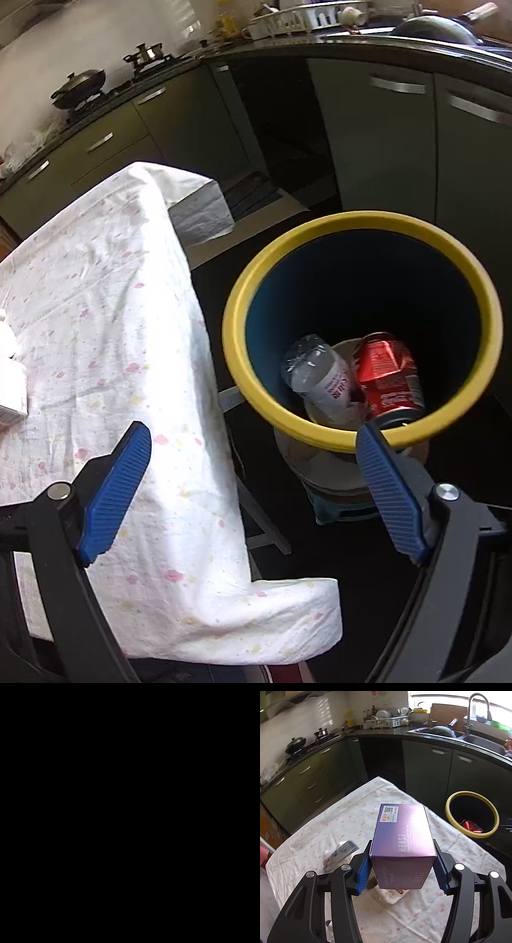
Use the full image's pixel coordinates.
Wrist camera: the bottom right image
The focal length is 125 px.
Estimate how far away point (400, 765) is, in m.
1.031
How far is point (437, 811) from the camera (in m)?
1.110
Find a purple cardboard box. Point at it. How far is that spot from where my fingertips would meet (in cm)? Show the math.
Where the fingertips would meet: pixel (400, 845), depth ≈ 13.1 cm
Purple cardboard box: pixel (403, 833), depth ≈ 10.5 cm
Forward = object depth - fingertip depth = 10.5 - 13.1 = -2.6 cm
Right of the fingertips ≈ 0.3 cm
Down from the fingertips ≈ -1.7 cm
Total distance = sqrt(forward^2 + right^2 + down^2) = sqrt((-2.6)^2 + 0.3^2 + (-1.7)^2) = 3.1 cm
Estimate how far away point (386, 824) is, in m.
0.114
